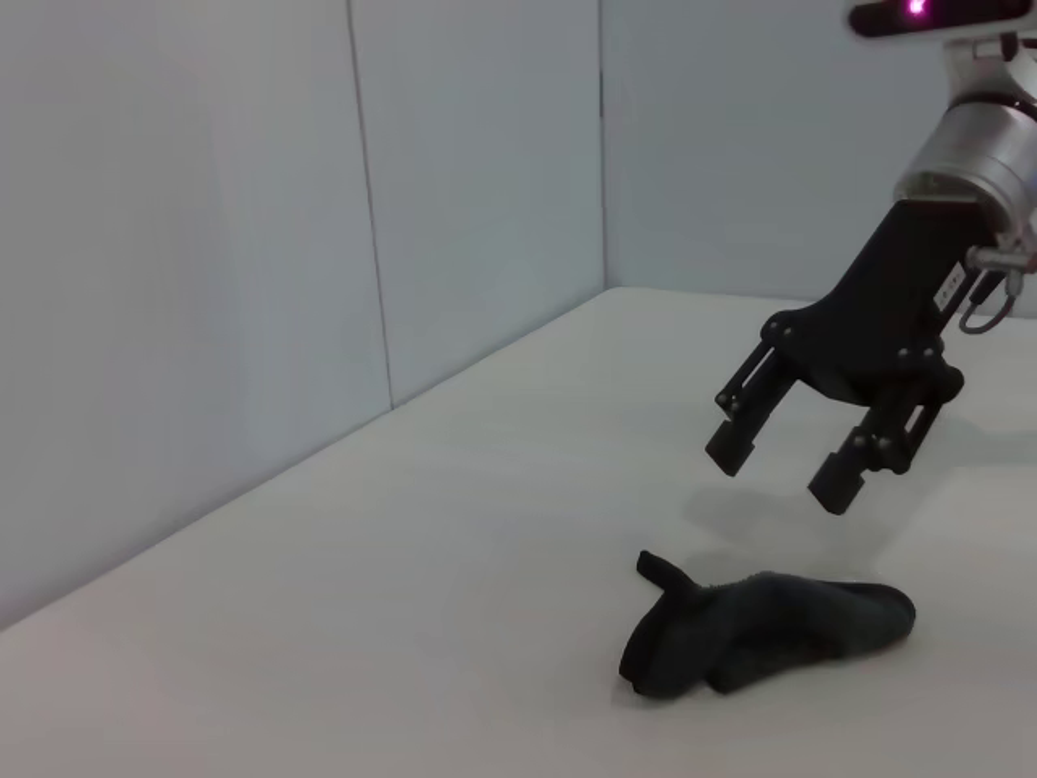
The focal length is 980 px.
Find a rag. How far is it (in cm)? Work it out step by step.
Position in the image: (762, 629)
Opposite edges: (638, 624), (866, 655)
Span in pixels = √((866 - 638)² + (655 - 624)²) = 230 px
Actual span ≈ 10.9 cm
Depth = focal length × actual span / span in pixels = 980 × 10.9 / 230 = 46.4 cm
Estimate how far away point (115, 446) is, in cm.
56.1
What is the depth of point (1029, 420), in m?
0.695
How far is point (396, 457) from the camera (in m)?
0.684
